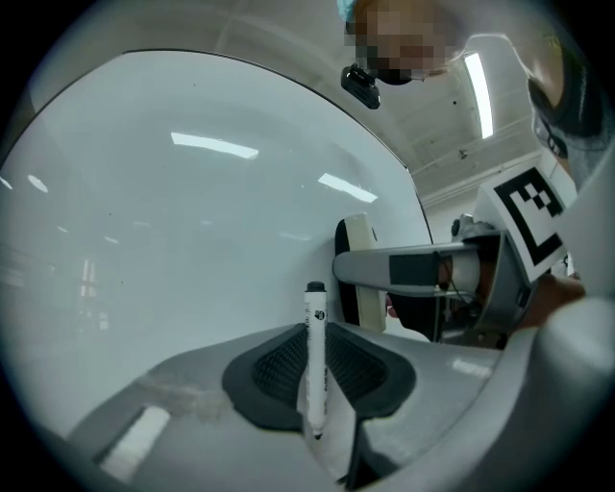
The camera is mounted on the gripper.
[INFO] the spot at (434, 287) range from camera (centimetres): 7.3
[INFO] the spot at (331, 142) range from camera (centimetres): 25.0
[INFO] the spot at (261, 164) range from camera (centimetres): 15.6
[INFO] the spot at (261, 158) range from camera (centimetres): 15.7
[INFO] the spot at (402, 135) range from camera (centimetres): 189.0
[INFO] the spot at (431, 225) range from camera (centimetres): 247.0
